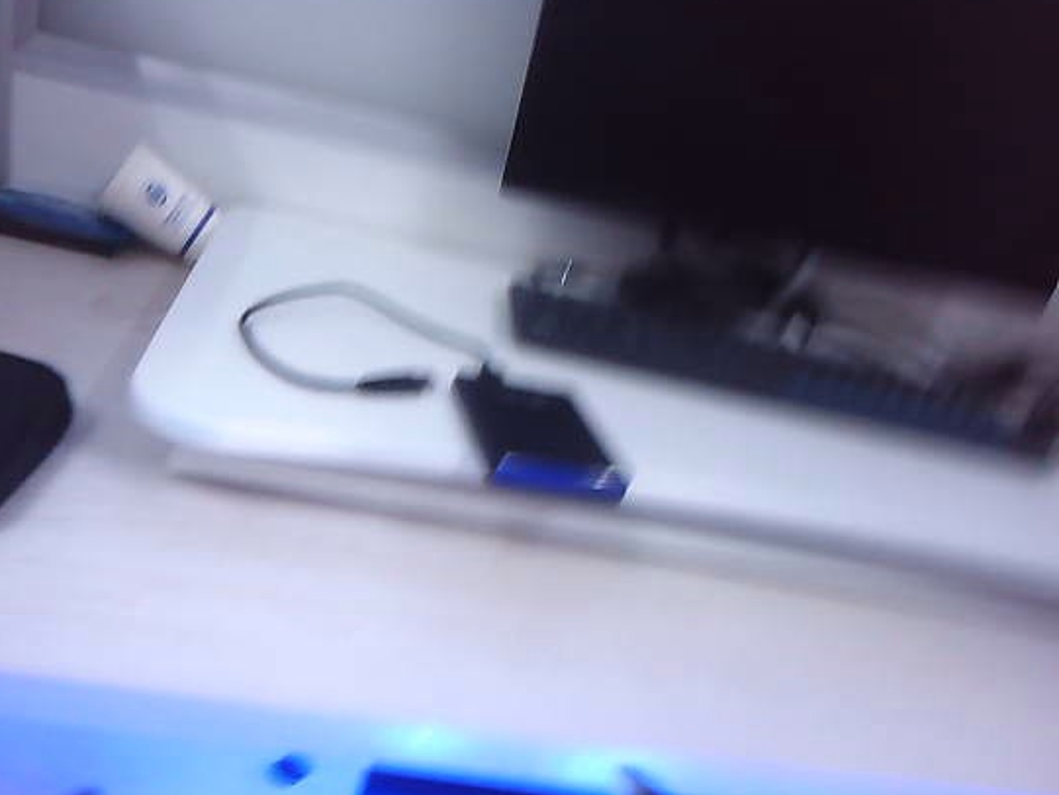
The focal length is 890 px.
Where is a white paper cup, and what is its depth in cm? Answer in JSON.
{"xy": [161, 196], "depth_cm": 78.5}
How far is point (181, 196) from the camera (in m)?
0.794
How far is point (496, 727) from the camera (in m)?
0.396
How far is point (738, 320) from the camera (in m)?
0.881
